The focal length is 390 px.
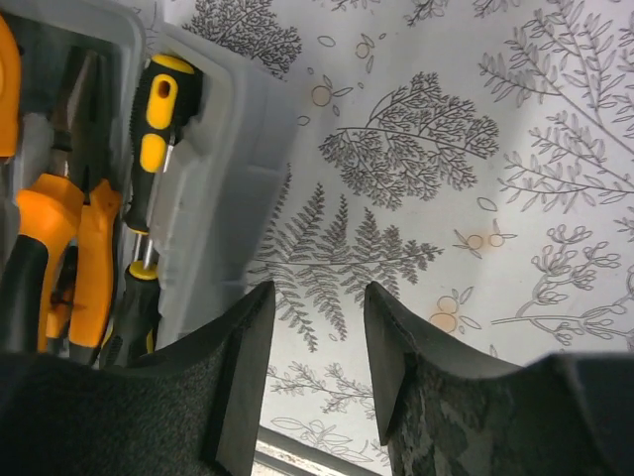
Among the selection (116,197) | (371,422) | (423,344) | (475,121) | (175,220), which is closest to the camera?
(423,344)

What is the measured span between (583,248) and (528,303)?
33 mm

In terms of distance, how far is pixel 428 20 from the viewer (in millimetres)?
154

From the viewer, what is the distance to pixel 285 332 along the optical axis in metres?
0.215

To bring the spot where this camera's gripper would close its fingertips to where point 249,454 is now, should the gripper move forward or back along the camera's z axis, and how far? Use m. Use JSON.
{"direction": "back", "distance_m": 0.050}

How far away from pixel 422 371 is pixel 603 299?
0.464 feet

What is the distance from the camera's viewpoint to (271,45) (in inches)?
6.84

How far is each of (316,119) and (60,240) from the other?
125mm

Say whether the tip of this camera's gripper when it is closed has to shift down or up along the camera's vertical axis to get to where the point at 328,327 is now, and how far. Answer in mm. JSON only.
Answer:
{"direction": "down", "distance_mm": 27}

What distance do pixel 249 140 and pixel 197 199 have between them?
2.9 cm

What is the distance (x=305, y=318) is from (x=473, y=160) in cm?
11.5

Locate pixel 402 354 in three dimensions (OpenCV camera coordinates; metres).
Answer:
(0.017, 0.023, 0.080)

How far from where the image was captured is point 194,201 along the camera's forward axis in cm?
13.0

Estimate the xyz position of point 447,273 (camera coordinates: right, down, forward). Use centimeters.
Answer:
(5.9, 1.4, 18.1)

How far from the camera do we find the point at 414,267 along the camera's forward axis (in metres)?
0.185

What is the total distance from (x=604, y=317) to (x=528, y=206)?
6.0 centimetres

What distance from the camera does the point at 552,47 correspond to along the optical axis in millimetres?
146

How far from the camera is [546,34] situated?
5.70 inches

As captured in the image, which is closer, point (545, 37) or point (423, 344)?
point (423, 344)

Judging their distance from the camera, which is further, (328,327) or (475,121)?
(328,327)

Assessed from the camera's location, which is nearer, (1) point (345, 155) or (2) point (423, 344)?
(2) point (423, 344)

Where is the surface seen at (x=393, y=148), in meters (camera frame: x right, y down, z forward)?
(0.032, -0.042, 0.172)

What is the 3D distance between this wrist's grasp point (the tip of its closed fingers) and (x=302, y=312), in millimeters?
63

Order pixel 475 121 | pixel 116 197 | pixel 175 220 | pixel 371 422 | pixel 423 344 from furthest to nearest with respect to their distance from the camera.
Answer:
pixel 371 422 > pixel 116 197 > pixel 475 121 > pixel 175 220 > pixel 423 344

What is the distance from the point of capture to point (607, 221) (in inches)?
6.17

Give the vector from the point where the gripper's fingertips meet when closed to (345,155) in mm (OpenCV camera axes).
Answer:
(12, -59, 29)

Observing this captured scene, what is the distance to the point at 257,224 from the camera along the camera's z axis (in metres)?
0.138
